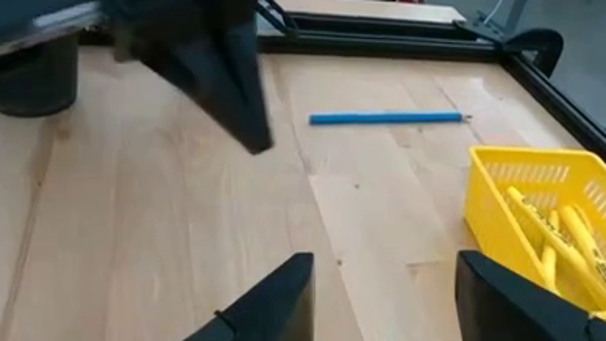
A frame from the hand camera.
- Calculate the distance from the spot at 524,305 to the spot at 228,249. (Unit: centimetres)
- around 27.4 cm
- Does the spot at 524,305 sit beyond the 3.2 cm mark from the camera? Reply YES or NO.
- YES
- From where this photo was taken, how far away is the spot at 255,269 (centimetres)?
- around 32.3 cm
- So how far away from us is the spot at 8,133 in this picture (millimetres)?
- around 395 mm
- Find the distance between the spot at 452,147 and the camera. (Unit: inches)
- around 18.4 in
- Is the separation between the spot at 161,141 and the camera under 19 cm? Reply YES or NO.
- NO
